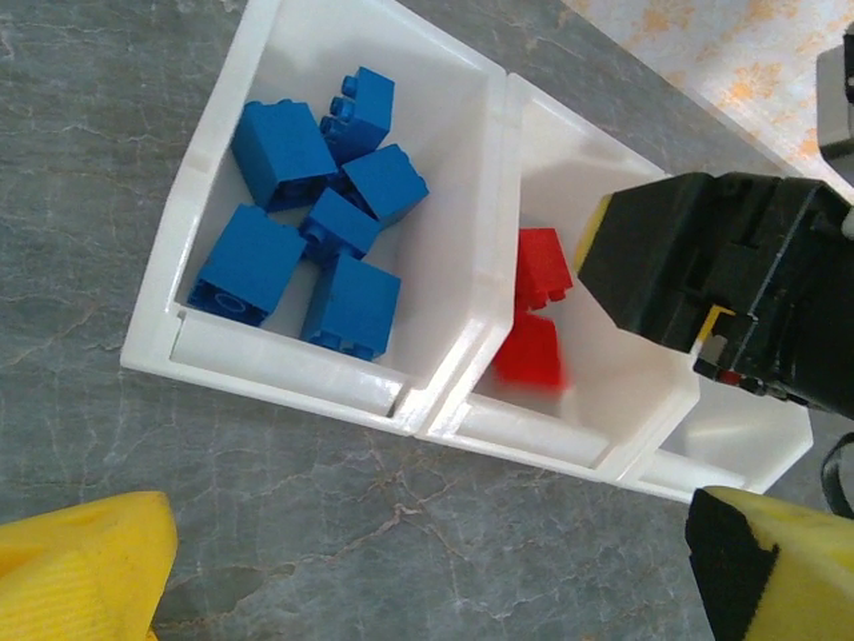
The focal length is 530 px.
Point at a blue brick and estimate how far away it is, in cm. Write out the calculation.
Pixel: (354, 301)
Edges: (314, 294), (393, 319)
Size in the image = sqrt((393 - 314)^2 + (319 - 294)^2) = 83 px
Real size ≈ 3.8 cm
Depth = focal length * real size / size in the image = 530 * 3.8 / 83 = 24.3 cm
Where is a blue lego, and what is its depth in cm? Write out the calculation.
Pixel: (247, 270)
Edges: (212, 250), (285, 286)
Size in the image = sqrt((285 - 212)^2 + (286 - 250)^2) = 81 px
Real size ≈ 3.1 cm
Depth = focal length * real size / size in the image = 530 * 3.1 / 81 = 20.3 cm
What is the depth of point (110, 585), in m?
0.08
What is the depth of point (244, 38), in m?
0.19
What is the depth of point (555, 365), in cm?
29.3
